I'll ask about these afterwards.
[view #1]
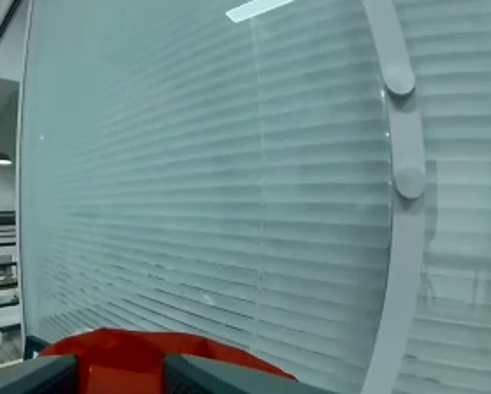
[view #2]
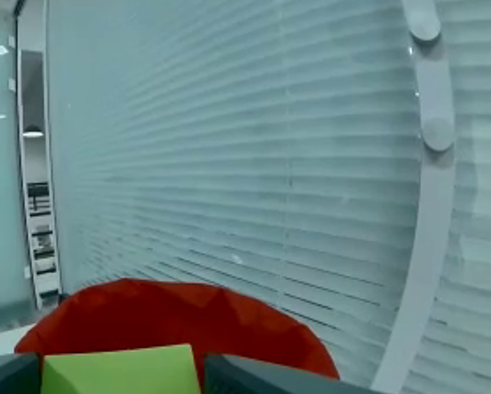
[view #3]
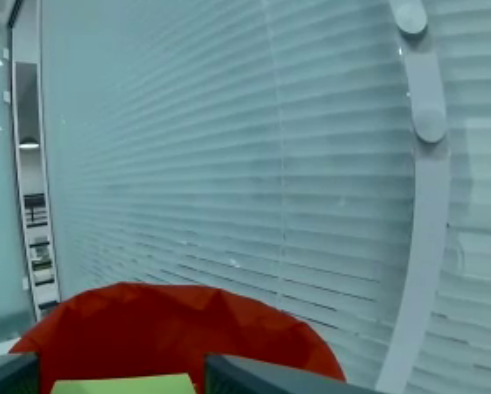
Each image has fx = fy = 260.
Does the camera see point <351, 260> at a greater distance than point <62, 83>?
no
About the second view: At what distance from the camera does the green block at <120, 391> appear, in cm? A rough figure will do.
It's about 7 cm away.
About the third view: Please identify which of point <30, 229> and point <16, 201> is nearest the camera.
point <16, 201>
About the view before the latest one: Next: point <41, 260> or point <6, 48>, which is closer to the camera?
Point <6, 48>, I think.
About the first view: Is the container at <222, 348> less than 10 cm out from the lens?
no
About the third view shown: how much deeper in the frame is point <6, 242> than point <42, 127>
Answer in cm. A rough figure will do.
It's 45 cm deeper.
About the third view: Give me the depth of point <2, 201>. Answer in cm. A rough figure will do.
Maybe 125 cm.
